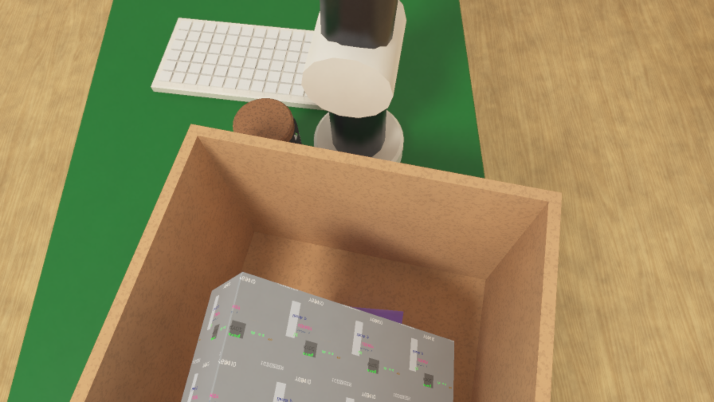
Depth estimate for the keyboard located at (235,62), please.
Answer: about 686 mm
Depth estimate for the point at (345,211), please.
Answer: about 471 mm
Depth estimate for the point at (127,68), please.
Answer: about 708 mm
